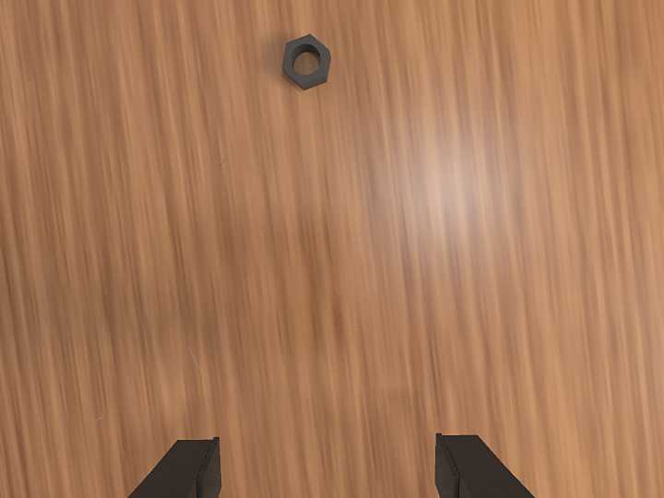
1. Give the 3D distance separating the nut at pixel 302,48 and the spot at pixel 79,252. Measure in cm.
about 9.4 centimetres
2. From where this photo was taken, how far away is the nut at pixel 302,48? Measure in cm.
about 15.3 centimetres
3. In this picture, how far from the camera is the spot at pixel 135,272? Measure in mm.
about 163 millimetres
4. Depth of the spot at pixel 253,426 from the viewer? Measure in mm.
about 162 millimetres
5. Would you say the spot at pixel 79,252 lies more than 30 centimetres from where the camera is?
no
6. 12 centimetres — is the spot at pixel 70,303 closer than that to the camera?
no
